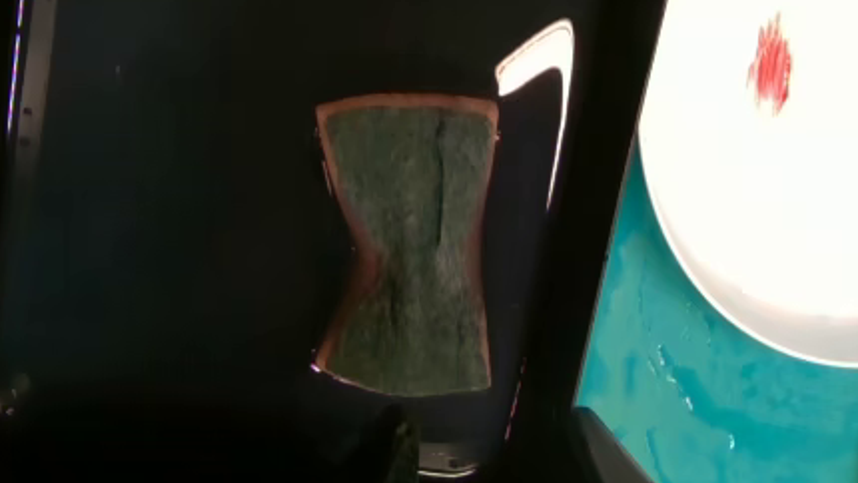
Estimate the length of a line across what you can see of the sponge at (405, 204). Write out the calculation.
Physical span ≈ 9.1 cm
Opposite edges: (404, 394), (407, 94)
Span in the image = √((407 − 404)² + (394 − 94)²) = 300 px
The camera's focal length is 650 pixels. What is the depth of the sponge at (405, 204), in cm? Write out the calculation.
Distance = focal length × physical span ÷ span in the image = 650 × 9.1 ÷ 300 = 19.7 cm
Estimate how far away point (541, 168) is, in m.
0.221
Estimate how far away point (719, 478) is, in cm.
25.4
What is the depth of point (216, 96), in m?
0.202
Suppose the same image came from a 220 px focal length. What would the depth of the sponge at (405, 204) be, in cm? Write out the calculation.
Distance = focal length × physical span ÷ span in the image = 220 × 9.1 ÷ 300 = 6.7 cm
